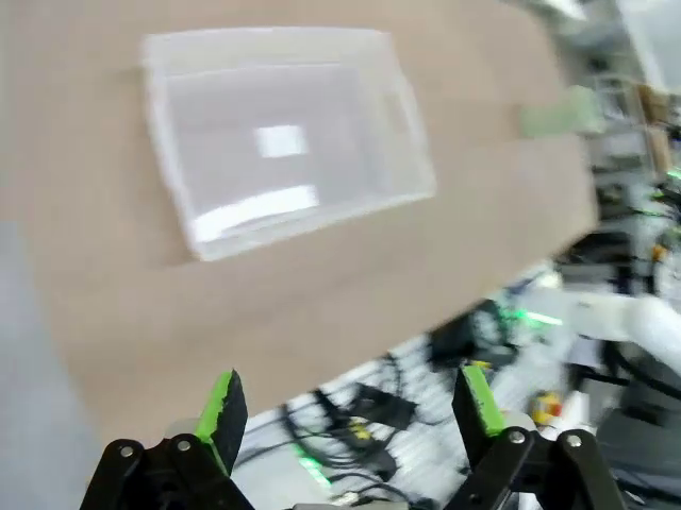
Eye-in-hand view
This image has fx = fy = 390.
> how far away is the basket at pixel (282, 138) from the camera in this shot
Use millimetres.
I'd say 429 mm.
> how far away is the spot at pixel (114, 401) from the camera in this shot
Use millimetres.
I'd say 334 mm.
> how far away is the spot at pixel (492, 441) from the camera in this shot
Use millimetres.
I'd say 92 mm.
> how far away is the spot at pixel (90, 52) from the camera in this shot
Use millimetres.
I'd say 307 mm.
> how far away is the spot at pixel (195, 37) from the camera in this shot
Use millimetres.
I'd say 304 mm.
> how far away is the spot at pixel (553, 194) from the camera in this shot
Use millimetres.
I'd say 748 mm.
